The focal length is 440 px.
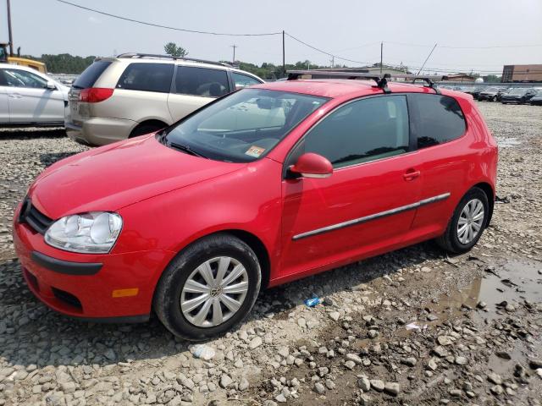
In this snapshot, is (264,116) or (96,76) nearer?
(264,116)

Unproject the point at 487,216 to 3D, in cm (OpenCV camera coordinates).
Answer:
(219, 13, 447)

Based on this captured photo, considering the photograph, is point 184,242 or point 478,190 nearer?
point 184,242

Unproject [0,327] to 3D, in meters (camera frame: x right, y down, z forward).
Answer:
(-1.72, 0.80, 2.82)

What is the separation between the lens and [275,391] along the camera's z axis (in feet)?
8.14

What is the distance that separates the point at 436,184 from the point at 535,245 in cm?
180

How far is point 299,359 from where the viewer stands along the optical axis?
9.03 feet

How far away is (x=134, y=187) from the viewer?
2.65 metres

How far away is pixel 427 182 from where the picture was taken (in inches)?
145

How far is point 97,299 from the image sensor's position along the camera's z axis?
8.11 feet

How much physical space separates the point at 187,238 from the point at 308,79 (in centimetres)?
242

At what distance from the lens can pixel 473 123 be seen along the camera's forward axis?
4203mm

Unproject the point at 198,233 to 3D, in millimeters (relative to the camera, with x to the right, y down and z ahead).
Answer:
(-418, 178, 2551)

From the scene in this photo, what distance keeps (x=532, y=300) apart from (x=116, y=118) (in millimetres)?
5656

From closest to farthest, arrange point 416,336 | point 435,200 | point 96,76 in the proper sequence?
point 416,336
point 435,200
point 96,76

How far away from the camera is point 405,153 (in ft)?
11.7

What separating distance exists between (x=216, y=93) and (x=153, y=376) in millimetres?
5862

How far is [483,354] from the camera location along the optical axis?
2889 mm

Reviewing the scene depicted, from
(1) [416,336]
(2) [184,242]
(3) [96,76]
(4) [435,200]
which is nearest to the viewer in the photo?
(2) [184,242]

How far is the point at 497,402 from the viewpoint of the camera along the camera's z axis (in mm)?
2496

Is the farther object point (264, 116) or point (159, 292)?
point (264, 116)

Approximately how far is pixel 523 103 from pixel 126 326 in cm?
3798

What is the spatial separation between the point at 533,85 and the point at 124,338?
54186mm
